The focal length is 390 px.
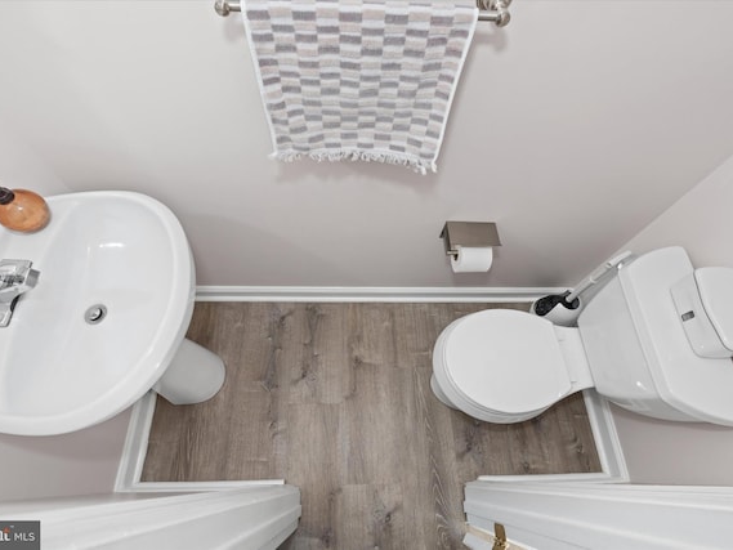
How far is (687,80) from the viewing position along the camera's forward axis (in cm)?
85

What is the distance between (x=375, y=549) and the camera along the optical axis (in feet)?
4.54

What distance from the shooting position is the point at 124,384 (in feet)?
2.27

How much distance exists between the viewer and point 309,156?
96 cm

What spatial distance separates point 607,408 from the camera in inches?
60.6

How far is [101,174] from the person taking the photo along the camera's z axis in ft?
3.43

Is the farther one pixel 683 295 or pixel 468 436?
pixel 468 436

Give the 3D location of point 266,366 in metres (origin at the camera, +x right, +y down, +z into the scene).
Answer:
(-0.42, 0.38, 1.63)

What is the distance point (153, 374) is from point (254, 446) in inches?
35.9

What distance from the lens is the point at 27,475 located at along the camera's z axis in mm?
871

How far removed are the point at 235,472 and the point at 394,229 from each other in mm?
1076

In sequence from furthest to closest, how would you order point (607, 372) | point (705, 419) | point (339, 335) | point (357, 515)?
point (339, 335)
point (357, 515)
point (607, 372)
point (705, 419)

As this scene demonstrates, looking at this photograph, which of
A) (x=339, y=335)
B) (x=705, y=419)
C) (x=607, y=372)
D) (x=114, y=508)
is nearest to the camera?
(x=114, y=508)

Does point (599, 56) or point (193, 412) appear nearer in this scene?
point (599, 56)

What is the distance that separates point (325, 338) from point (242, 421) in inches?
18.2

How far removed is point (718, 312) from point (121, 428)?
1783 millimetres

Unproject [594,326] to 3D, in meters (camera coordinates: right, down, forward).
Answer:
(0.71, 0.16, 1.23)

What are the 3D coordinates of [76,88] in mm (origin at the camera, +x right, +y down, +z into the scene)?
(-624, -402, 834)

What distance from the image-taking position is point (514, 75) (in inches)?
32.9

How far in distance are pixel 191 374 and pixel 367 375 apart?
0.68 meters

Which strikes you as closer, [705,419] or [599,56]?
[599,56]

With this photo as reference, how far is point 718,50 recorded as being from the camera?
80 centimetres

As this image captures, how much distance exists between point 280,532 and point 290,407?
1.73ft
